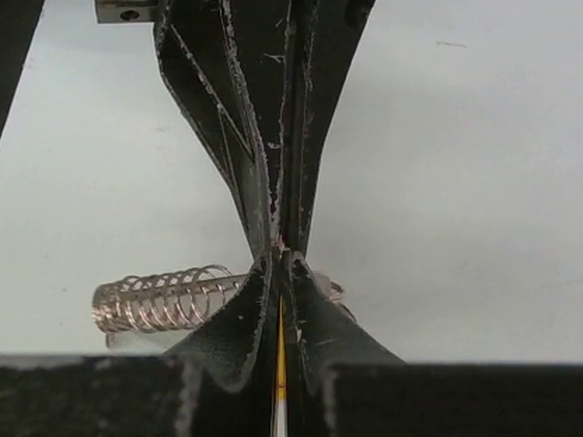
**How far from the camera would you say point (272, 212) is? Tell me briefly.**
The range from the camera to point (272, 212) is 16 centimetres.

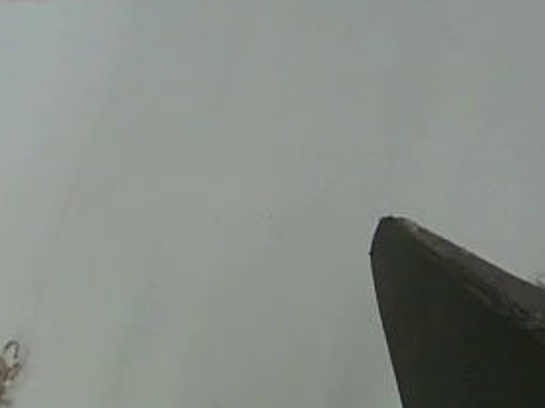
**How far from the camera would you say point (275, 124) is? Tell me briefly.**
The range from the camera to point (275, 124) is 55 centimetres.

